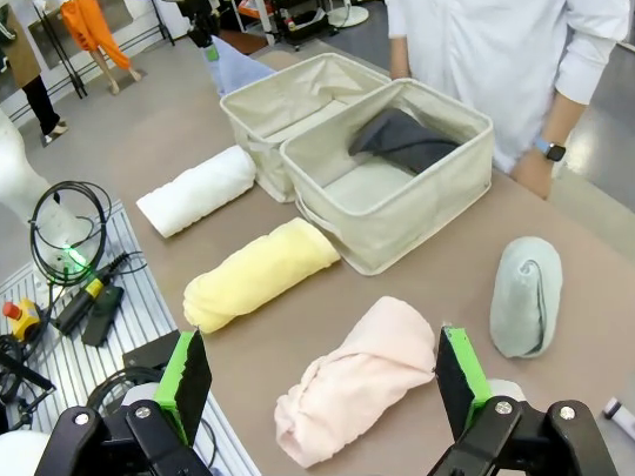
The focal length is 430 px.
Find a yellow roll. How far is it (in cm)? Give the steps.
Position in the image: (280, 259)
Edge pixels: (186, 315), (321, 235)
Span in pixels = √((321 − 186)² + (315 − 235)²) = 157 px
Physical span ≈ 22.8 cm
Distance = focal length × physical span / span in pixels = 430 × 22.8 / 157 = 62.4 cm
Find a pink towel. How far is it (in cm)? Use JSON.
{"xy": [385, 359], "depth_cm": 45.8}
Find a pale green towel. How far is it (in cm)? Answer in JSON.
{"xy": [530, 276], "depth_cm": 36.4}
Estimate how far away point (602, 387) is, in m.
0.438
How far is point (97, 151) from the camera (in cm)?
280.3
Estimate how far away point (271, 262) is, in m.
0.593
